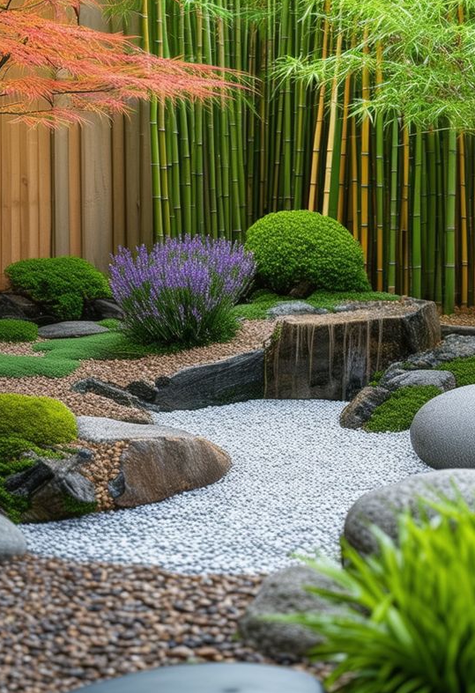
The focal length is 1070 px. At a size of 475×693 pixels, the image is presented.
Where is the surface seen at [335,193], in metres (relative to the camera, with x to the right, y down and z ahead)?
(0.63, -0.99, 6.97)

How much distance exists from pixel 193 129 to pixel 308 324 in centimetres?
227

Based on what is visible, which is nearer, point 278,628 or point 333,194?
point 278,628

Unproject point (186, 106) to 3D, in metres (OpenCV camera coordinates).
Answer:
(-0.34, -1.59, 7.09)

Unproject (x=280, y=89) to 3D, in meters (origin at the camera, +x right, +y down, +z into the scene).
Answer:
(0.29, -1.75, 7.30)

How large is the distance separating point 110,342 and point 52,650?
3.46 m

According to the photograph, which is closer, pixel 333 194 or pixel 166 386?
pixel 166 386

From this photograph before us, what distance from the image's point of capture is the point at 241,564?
2.93m

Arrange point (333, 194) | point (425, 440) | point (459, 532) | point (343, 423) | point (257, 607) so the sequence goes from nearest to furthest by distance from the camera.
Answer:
point (459, 532)
point (257, 607)
point (425, 440)
point (343, 423)
point (333, 194)

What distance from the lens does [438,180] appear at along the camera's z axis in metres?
6.88

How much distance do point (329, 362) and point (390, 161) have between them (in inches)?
80.3

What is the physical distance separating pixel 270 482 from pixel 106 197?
12.9ft

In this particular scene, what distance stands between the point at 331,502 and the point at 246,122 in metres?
4.42

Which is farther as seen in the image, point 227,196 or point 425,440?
point 227,196

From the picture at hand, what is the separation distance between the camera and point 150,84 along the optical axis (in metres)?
4.80

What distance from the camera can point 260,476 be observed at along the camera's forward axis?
4.00 metres

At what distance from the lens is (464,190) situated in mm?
6837

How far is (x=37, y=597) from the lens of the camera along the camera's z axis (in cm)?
263

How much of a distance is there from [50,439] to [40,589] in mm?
1055

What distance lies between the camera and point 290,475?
13.2 feet

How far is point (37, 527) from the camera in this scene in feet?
11.0

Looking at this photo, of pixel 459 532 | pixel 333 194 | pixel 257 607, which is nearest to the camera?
pixel 459 532

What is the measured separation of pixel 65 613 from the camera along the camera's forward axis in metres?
2.52
